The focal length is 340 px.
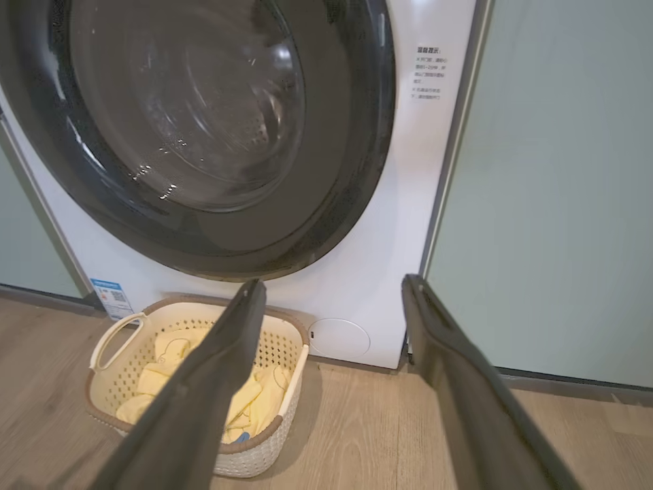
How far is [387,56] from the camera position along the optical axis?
27.9cm

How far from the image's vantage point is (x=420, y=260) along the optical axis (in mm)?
447

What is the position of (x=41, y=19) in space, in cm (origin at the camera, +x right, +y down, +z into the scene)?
(-31.7, -25.1, 35.5)

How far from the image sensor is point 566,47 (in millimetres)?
283

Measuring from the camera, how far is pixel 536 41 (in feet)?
0.936

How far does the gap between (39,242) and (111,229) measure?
24.2cm

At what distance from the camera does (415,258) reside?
447 mm

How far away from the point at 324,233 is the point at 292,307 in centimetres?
20.3

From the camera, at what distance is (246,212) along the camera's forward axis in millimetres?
436

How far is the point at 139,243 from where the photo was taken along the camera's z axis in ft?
1.579

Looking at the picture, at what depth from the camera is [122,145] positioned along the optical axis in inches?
17.65

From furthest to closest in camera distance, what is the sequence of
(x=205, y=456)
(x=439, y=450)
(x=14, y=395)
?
(x=14, y=395)
(x=439, y=450)
(x=205, y=456)

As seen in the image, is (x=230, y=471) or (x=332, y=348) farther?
(x=332, y=348)

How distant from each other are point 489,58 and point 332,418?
21.46 inches

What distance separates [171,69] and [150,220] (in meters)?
0.199

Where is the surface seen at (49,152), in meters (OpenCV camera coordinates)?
(-0.360, -0.120, 0.428)

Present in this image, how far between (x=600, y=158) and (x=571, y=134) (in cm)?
4.4

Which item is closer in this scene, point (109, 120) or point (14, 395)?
point (109, 120)

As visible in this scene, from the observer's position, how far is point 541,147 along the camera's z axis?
336 millimetres

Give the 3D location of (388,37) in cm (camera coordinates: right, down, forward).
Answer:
(5.2, -17.4, 27.5)

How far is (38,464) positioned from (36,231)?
1.243 ft

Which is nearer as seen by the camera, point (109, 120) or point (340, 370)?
point (109, 120)

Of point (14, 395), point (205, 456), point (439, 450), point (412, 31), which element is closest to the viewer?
point (205, 456)
